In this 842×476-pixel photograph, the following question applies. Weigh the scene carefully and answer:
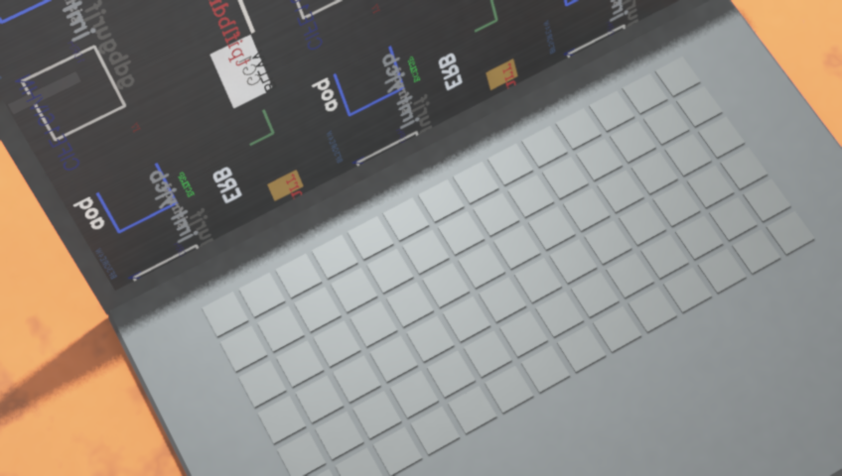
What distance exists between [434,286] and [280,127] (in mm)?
101

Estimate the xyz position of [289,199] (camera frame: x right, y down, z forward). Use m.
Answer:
(-0.061, -0.018, 0.638)

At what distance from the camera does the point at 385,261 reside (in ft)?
2.080

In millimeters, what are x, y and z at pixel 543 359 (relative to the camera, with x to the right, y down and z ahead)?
(55, 55, 615)

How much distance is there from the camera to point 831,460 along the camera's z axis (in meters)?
0.596

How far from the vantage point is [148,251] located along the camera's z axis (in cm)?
61.9

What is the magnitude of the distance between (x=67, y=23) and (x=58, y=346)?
16.9cm

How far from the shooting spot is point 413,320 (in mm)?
623

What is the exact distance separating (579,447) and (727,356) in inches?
3.14

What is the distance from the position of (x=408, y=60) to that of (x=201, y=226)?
0.121m

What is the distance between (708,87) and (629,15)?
0.172 feet

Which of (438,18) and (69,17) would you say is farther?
(438,18)

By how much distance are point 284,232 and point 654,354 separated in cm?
18.0

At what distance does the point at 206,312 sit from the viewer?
24.67 inches

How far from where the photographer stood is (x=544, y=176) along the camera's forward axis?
25.54 inches

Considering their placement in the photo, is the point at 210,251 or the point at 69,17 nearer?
the point at 69,17

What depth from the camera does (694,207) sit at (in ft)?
2.101

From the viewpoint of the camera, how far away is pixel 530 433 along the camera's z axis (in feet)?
1.980

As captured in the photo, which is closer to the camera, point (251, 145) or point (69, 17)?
point (69, 17)

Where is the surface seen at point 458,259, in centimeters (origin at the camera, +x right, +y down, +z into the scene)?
(1.7, 1.0, 63.5)

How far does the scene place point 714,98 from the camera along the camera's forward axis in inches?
26.08
